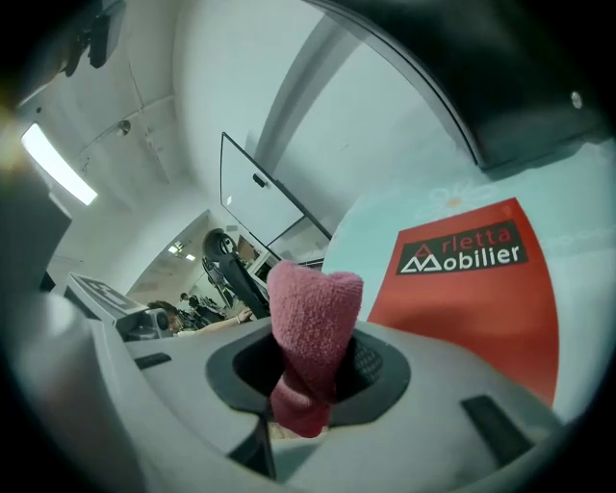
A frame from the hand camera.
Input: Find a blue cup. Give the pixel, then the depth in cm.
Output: not found
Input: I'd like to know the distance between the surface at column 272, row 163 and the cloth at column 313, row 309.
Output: 141.6 centimeters
